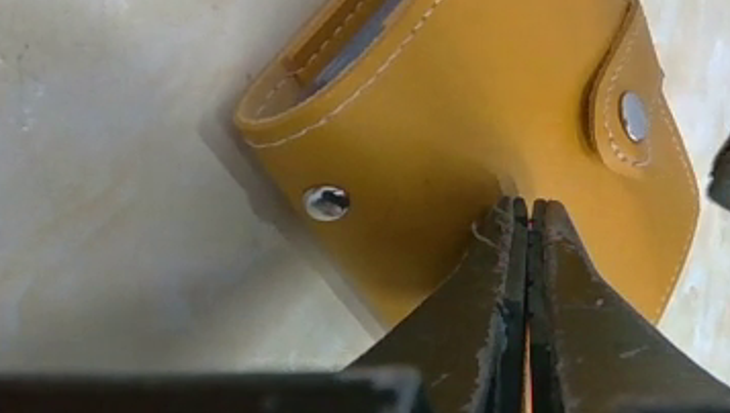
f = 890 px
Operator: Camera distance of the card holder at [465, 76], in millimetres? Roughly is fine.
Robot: 134
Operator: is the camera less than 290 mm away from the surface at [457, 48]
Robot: yes
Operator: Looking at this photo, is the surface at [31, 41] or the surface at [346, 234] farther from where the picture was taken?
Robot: surface at [346, 234]
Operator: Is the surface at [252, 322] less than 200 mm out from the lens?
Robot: yes
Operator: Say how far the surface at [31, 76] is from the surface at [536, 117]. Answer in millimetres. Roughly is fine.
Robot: 78
